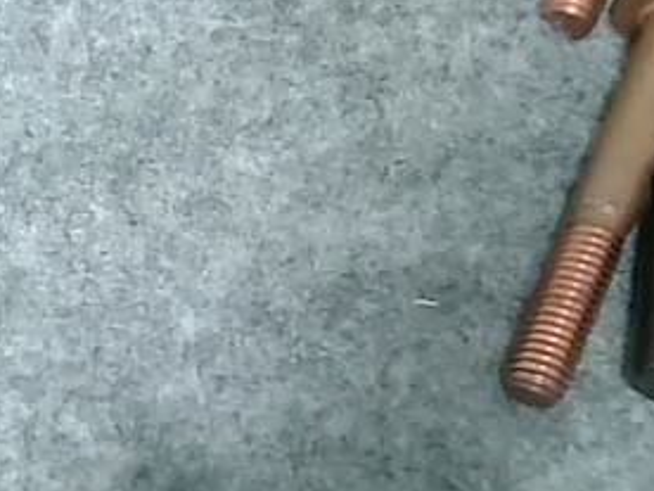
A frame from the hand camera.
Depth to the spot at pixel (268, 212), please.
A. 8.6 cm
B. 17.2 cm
B.

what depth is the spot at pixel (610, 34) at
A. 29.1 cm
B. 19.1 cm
B.

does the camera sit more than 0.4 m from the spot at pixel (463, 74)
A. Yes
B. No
B.

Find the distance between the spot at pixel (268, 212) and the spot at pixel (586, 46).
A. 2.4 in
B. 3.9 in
A.

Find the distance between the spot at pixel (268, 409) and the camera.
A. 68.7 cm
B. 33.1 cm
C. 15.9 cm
C.

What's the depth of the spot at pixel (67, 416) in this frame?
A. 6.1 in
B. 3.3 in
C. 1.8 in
A.

